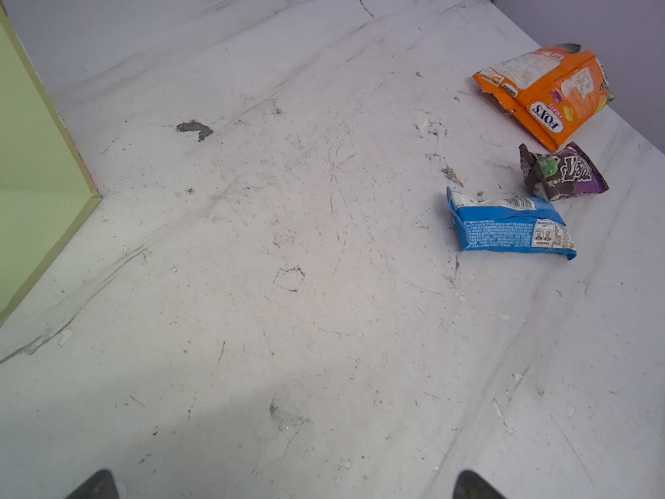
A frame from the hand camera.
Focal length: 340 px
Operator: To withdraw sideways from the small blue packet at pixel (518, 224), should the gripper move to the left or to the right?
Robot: Left.
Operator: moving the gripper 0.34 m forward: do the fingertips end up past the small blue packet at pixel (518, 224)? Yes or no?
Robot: Yes.
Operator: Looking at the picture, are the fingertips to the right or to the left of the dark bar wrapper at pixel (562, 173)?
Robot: Left.
